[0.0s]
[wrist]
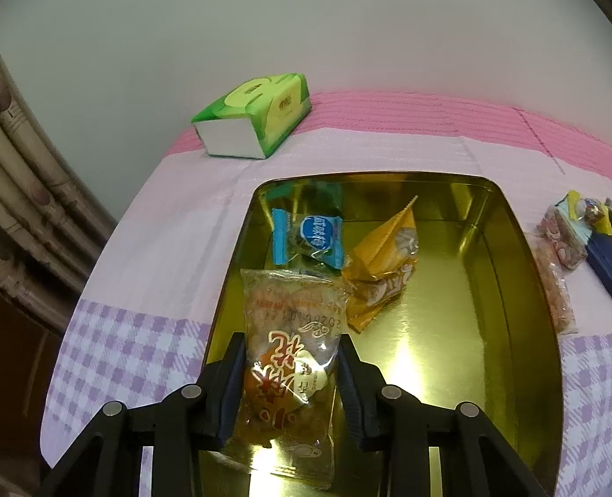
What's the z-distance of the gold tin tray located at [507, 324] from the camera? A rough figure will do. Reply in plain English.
Measured from the camera, the gold tin tray located at [507, 324] is 0.14 m away.
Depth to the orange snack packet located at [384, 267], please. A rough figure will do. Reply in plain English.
Measured from the camera, the orange snack packet located at [384, 267] is 0.14 m away.
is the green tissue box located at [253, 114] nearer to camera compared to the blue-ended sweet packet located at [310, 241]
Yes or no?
no
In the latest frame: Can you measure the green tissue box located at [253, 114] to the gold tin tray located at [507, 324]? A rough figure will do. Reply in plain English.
From the green tissue box located at [253, 114] to the gold tin tray located at [507, 324] it is 0.29 m.
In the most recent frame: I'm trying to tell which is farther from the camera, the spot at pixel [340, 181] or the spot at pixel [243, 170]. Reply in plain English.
In terms of distance to the camera, between the spot at pixel [340, 181] and the spot at pixel [243, 170] the larger belongs to the spot at pixel [243, 170].
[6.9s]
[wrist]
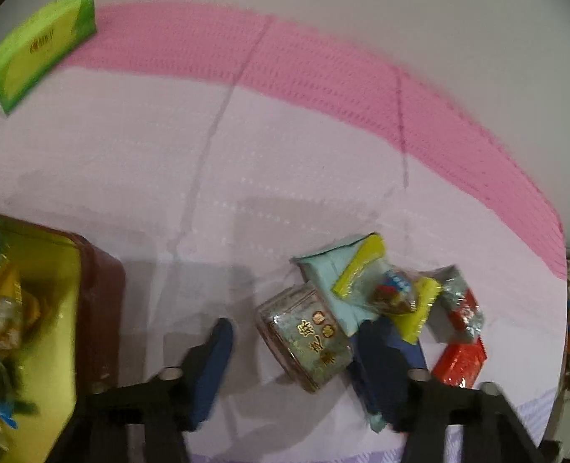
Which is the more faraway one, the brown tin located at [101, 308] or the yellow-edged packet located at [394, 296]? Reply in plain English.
Between the brown tin located at [101, 308] and the yellow-edged packet located at [394, 296], the one lying at greater depth is the yellow-edged packet.
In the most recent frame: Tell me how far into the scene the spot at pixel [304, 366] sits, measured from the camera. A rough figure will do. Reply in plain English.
From the lens, the spot at pixel [304, 366] is about 0.11 m away.
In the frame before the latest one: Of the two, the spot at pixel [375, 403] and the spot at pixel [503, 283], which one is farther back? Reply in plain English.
Of the spot at pixel [375, 403] and the spot at pixel [503, 283], the camera is farther from the spot at pixel [503, 283].
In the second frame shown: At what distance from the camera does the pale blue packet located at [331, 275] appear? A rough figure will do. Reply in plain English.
The camera depth at the pale blue packet located at [331, 275] is 0.14 m.
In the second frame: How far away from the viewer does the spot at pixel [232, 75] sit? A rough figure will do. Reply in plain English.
In camera coordinates, the spot at pixel [232, 75] has a depth of 0.18 m.
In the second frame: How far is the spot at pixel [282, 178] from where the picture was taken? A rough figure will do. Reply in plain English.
The image puts the spot at pixel [282, 178] at a depth of 0.16 m.
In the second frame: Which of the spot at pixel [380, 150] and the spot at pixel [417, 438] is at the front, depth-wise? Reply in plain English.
The spot at pixel [380, 150] and the spot at pixel [417, 438] differ in depth, and the closer of them is the spot at pixel [417, 438].
